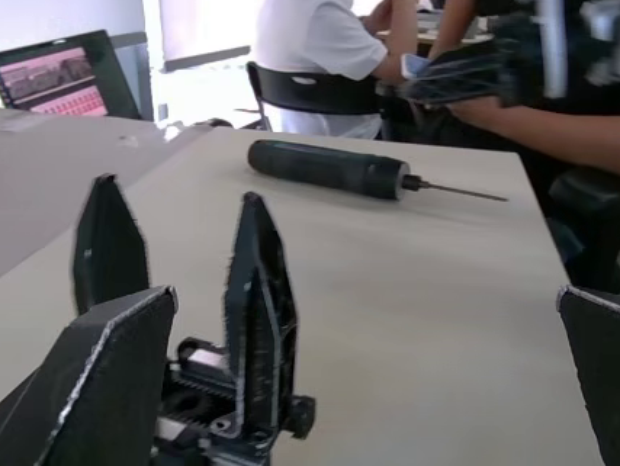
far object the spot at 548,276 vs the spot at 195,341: The spot at 548,276
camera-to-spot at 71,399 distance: 0.063 m
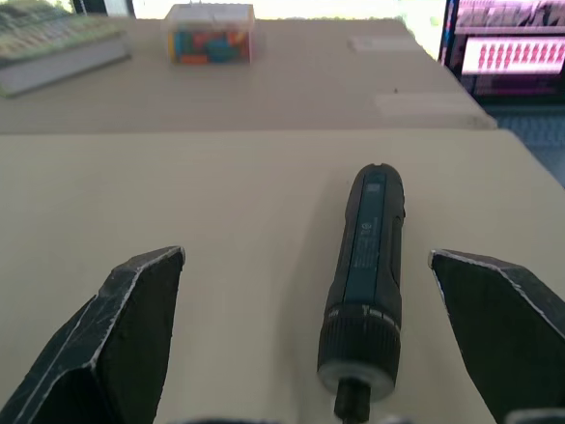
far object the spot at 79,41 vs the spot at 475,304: The spot at 79,41
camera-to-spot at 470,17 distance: 0.764 m
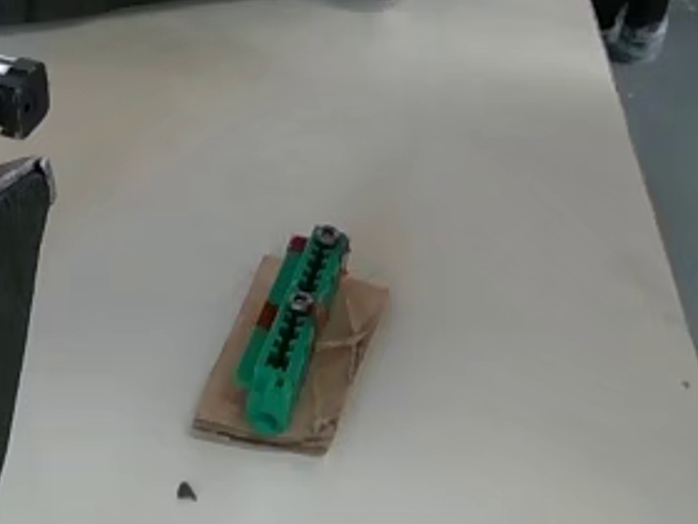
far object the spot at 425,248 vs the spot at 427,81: The spot at 427,81
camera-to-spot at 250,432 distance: 0.198 m
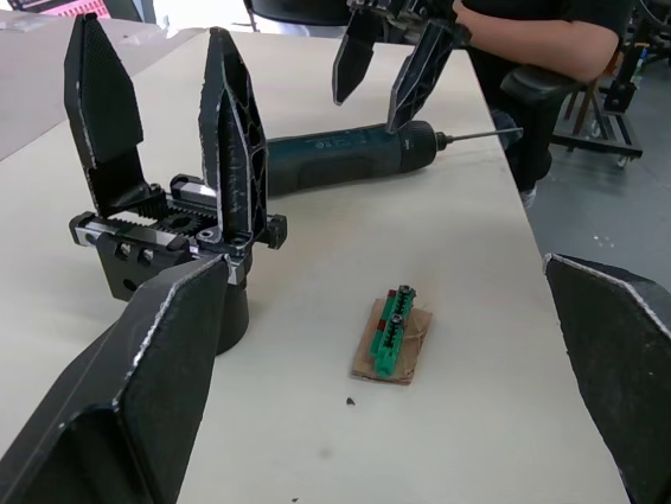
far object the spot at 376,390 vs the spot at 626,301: The spot at 376,390
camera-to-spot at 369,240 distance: 0.297 m
